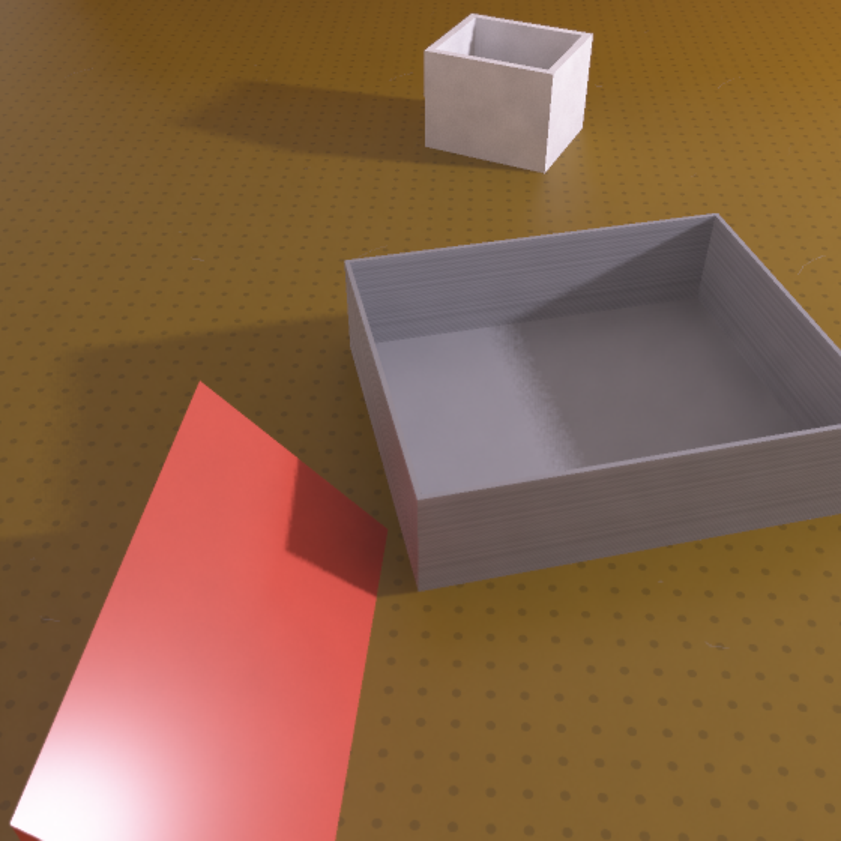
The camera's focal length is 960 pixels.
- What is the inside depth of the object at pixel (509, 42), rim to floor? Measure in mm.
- 49 millimetres
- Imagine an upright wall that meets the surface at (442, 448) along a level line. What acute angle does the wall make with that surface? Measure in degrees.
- 90 degrees
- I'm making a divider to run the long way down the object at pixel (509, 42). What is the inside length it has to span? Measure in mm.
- 63 millimetres
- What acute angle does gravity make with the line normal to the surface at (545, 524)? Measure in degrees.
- 90 degrees
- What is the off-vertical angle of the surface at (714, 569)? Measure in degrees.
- 90 degrees
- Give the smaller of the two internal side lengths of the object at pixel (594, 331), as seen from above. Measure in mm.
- 127 millimetres
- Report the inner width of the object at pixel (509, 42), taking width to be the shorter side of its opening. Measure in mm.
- 51 millimetres
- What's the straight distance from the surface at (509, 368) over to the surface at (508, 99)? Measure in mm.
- 181 millimetres
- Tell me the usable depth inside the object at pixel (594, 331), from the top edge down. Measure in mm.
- 41 millimetres
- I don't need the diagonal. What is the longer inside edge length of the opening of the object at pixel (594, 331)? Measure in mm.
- 153 millimetres
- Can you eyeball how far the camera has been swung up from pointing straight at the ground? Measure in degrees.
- 48 degrees
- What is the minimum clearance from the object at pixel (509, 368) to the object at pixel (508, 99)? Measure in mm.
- 126 millimetres
